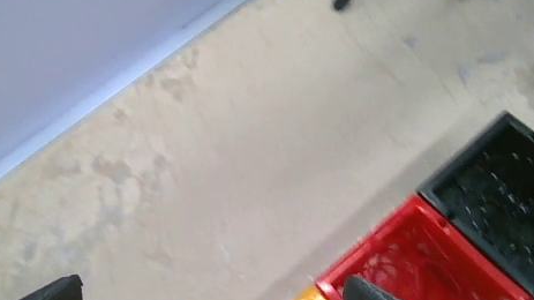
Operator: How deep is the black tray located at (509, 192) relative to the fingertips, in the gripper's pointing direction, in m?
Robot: 0.212
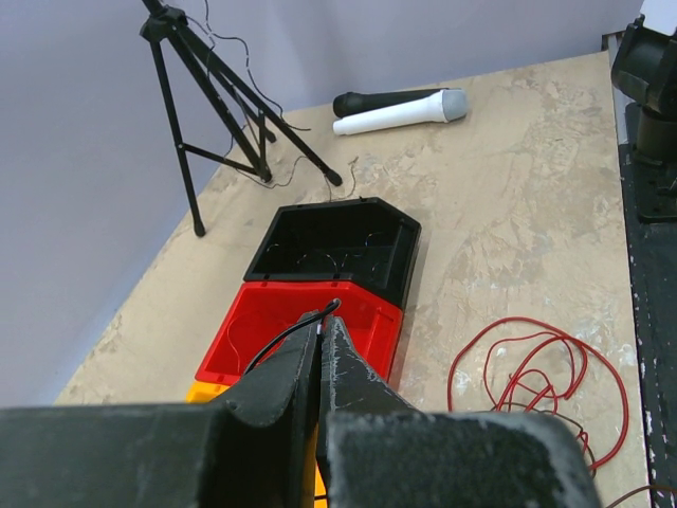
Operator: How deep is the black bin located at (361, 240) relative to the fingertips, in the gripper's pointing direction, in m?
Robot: 0.291
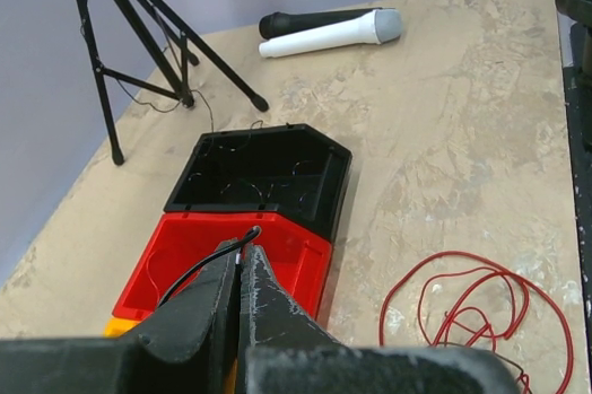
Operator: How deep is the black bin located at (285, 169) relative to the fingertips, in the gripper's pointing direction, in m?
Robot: 0.289
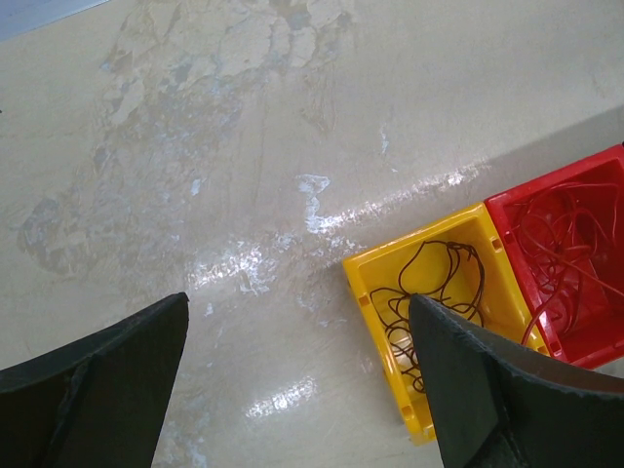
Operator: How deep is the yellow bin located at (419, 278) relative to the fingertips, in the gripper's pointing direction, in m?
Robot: 0.130
